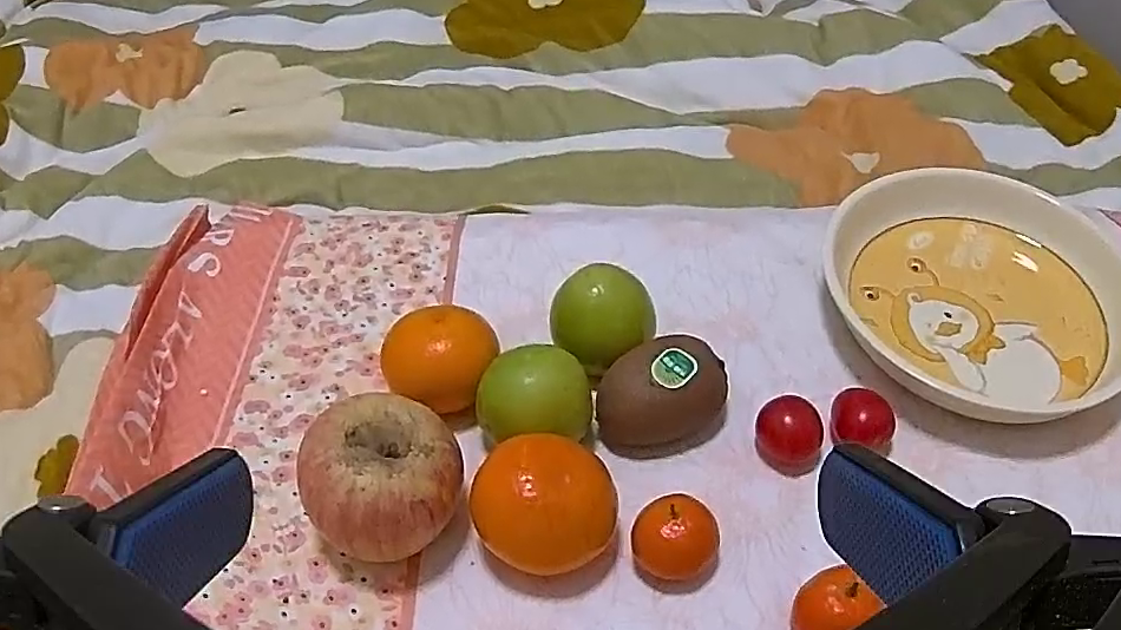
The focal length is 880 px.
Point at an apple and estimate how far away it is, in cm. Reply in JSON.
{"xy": [375, 466], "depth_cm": 33.8}
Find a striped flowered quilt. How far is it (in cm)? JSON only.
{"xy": [41, 120], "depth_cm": 98.2}
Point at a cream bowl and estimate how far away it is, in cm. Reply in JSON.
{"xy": [893, 199], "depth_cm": 50.4}
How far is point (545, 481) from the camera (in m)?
0.34
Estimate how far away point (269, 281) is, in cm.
51.3
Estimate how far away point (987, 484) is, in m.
0.37
